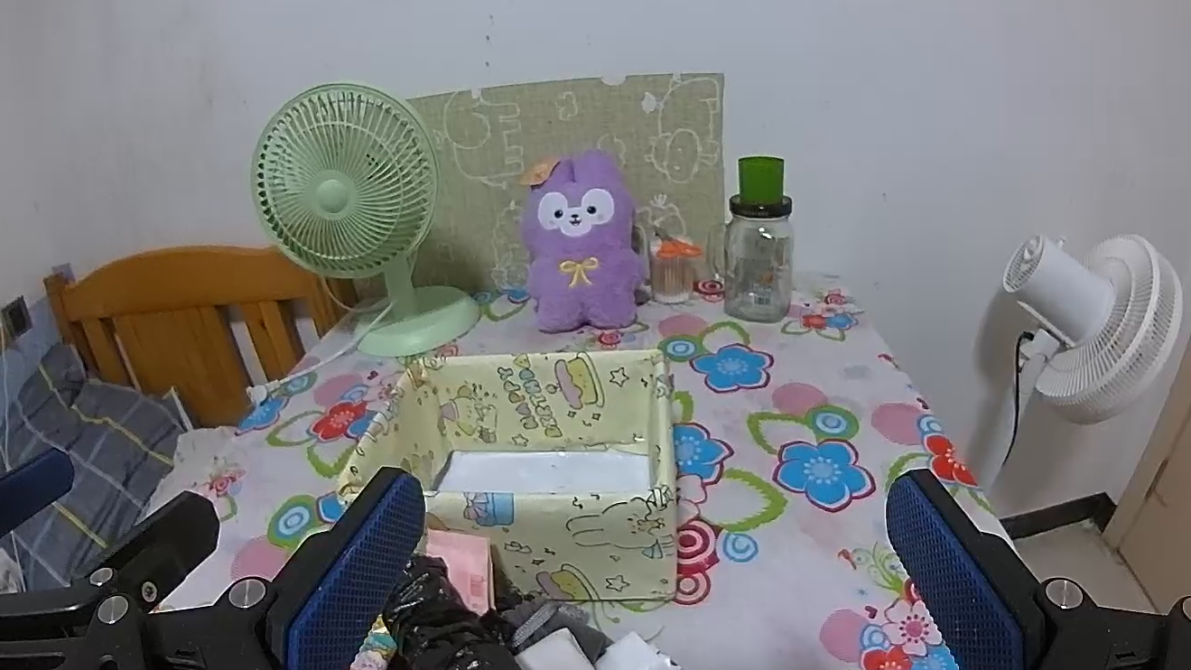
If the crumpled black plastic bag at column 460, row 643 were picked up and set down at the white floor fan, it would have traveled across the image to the right.
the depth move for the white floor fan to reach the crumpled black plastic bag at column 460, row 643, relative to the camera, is closer
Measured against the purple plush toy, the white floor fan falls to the right in the image.
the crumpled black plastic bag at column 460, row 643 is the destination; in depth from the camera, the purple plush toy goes closer
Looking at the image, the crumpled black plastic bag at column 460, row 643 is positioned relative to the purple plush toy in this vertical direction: down.
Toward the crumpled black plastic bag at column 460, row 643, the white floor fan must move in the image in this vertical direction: down.
